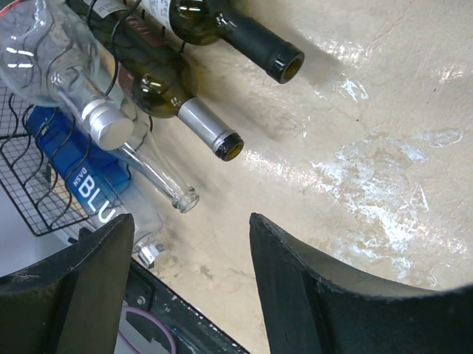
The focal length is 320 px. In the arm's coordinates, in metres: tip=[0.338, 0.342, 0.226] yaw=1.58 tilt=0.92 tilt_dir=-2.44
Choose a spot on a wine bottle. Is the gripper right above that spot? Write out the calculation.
Wine bottle: pixel (157, 75)
Going straight down, the gripper lands at: (329, 183)
Gap right in the picture ≈ -0.152 m
Gap up in the picture ≈ 0.105 m
Picture right, in the arm's axes = (cos(yaw), sin(yaw)) = (cos(1.58), sin(1.58)) = (-0.009, 1.000)
Picture up, in the arm's axes = (-sin(yaw), cos(yaw)) = (-1.000, -0.009)
Move = gap right × picture right + gap up × picture up = -0.152 × (-0.009, 1.000) + 0.105 × (-1.000, -0.009) = (-0.104, -0.153) m
Goal = tip + move = (0.338, 0.342) + (-0.104, -0.153) = (0.234, 0.189) m
Distance to move = √((-0.104)² + (-0.153)²) = 0.185 m
Lined up (within 0.02 m)? 0.185 ≥ 0.02, so no
